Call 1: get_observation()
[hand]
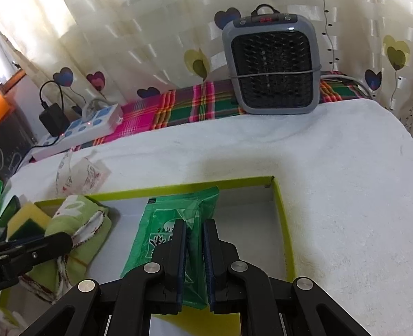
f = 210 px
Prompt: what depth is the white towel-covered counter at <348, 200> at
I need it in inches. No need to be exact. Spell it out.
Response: six inches

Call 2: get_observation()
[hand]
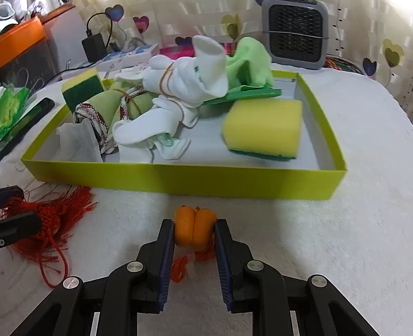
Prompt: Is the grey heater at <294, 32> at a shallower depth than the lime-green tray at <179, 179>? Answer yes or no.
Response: no

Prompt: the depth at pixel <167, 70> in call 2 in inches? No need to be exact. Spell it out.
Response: six inches

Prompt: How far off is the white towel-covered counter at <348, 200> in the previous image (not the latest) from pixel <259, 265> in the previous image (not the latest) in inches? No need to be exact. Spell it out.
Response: four inches

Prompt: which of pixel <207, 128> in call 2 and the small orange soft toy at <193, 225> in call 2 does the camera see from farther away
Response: pixel <207, 128> in call 2

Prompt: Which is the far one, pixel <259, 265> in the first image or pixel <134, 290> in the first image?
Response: pixel <259, 265> in the first image

